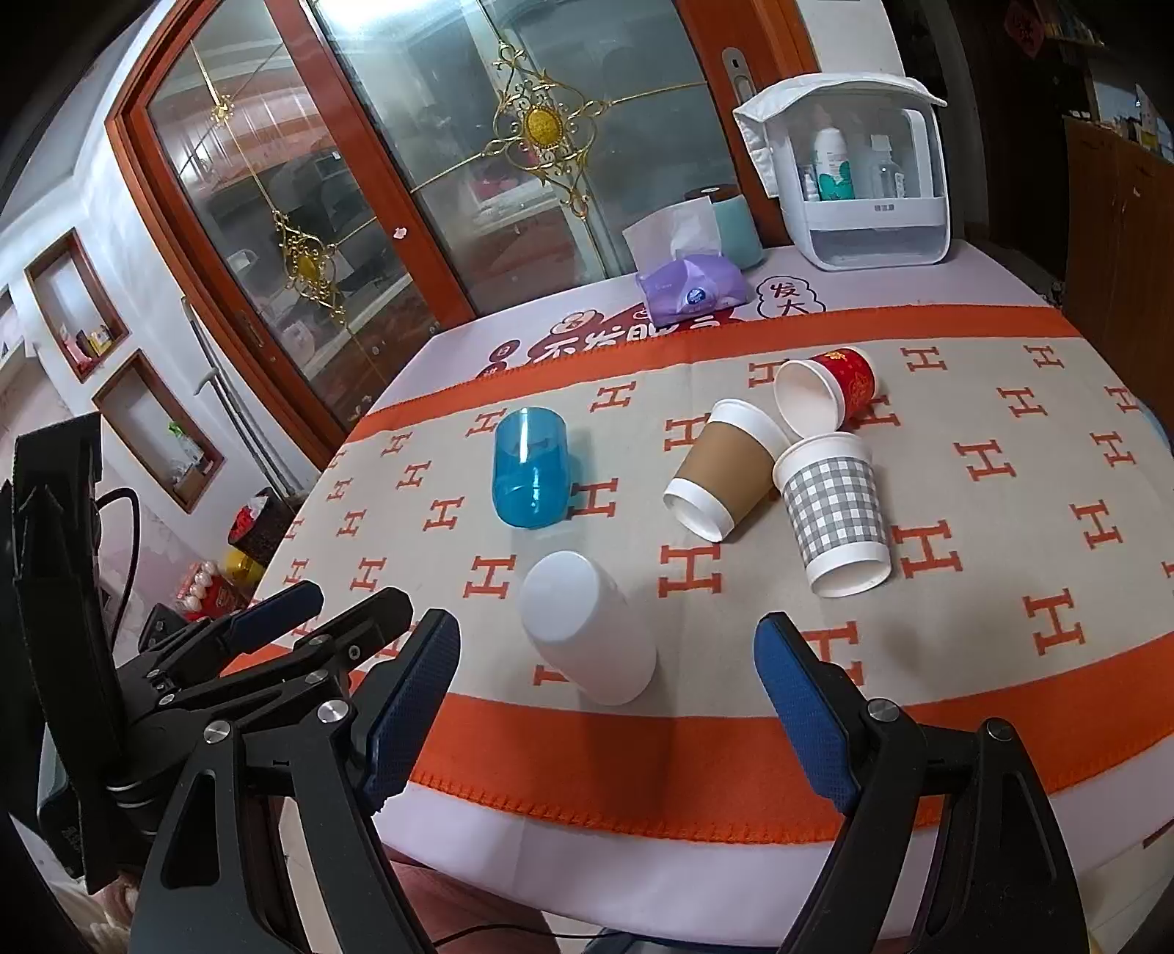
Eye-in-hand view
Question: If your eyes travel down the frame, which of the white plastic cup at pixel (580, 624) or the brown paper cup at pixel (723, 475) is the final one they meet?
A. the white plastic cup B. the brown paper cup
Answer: A.

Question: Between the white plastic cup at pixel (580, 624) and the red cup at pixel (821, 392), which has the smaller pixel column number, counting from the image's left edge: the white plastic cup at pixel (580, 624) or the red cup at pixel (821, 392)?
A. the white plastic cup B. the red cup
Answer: A.

